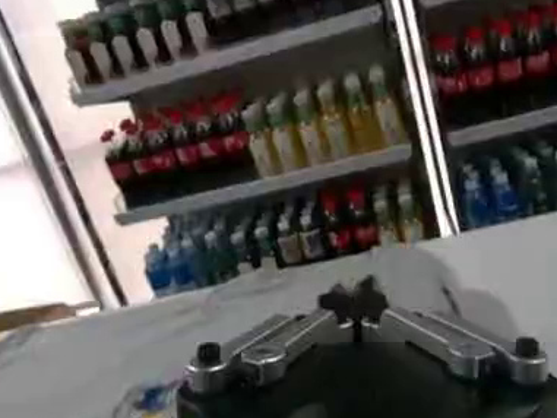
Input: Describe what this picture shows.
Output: A metal gripper is above a pale surface, with shelves of bottled drinks in several colours behind it.
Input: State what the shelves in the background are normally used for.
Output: They are normally used for storing and displaying goods.
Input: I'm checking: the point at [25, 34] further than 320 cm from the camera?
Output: no
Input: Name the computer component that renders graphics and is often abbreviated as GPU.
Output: Graphics processing unit
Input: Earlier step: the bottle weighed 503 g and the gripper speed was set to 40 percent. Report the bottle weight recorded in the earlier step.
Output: The bottle weighed 503 g.
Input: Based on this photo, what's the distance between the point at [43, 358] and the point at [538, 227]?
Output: ~58.1 cm
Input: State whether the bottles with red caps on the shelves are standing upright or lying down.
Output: Standing upright
